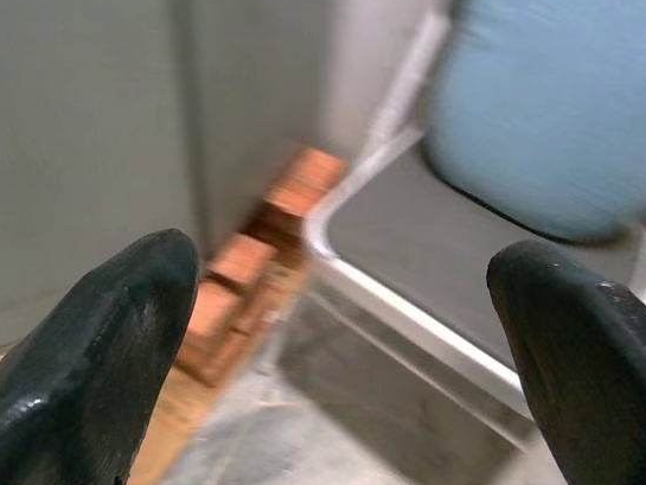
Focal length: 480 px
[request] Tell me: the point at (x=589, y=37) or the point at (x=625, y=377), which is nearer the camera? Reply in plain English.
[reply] Checking the point at (x=589, y=37) against the point at (x=625, y=377), the one with less depth is the point at (x=625, y=377).
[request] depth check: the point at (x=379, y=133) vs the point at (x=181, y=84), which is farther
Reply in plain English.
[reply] Of the point at (x=379, y=133) and the point at (x=181, y=84), the more distant from the viewpoint is the point at (x=379, y=133).
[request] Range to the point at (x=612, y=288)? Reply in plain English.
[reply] The estimated depth of the point at (x=612, y=288) from the camera is 7 cm.
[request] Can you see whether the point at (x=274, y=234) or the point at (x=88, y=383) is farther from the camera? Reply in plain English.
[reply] Of the point at (x=274, y=234) and the point at (x=88, y=383), the one with the larger depth is the point at (x=274, y=234).
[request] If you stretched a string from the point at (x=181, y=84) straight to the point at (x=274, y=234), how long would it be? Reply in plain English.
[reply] Between the point at (x=181, y=84) and the point at (x=274, y=234), the distance is 46 cm.
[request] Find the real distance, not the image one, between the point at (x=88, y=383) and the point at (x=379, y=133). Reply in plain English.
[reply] In the real scene, the point at (x=88, y=383) and the point at (x=379, y=133) are separated by 69 cm, point to point.
